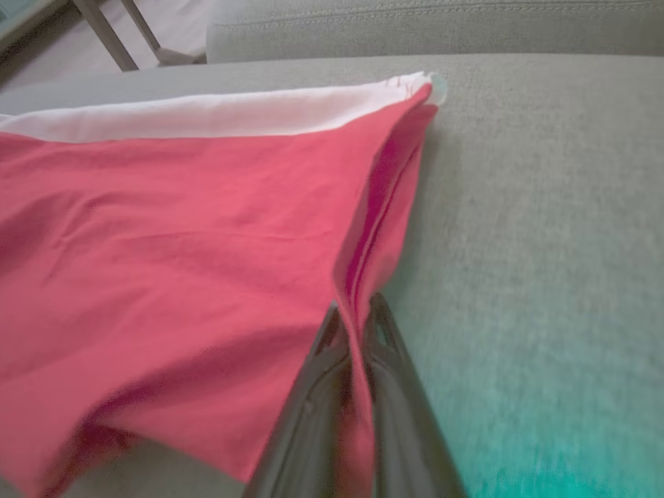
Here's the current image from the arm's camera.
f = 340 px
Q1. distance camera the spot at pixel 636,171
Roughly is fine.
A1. Somewhere near 0.11 metres.

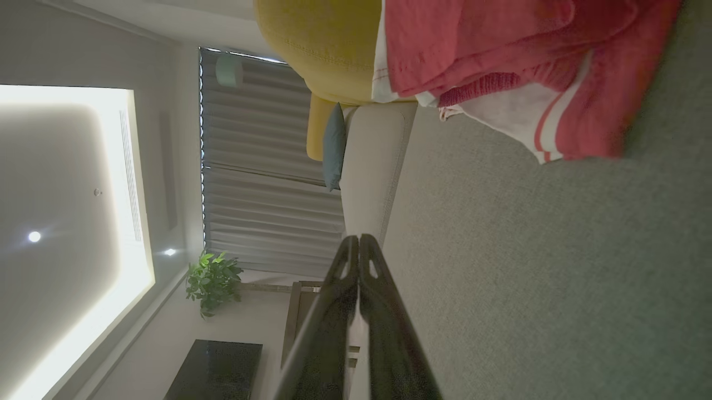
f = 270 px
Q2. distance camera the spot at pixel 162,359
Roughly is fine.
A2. Somewhere near 2.75 metres.

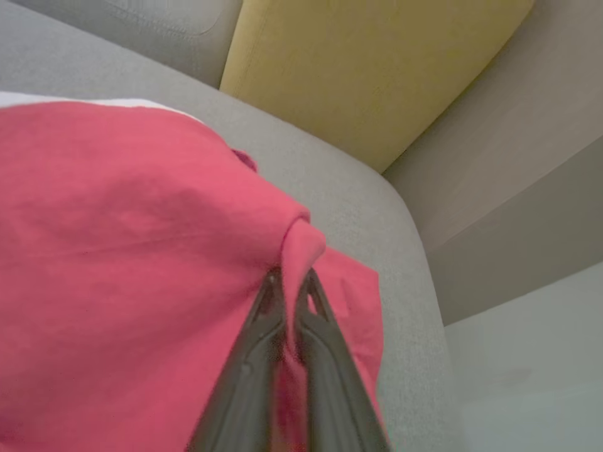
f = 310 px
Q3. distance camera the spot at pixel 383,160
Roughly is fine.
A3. Somewhere near 0.52 metres.

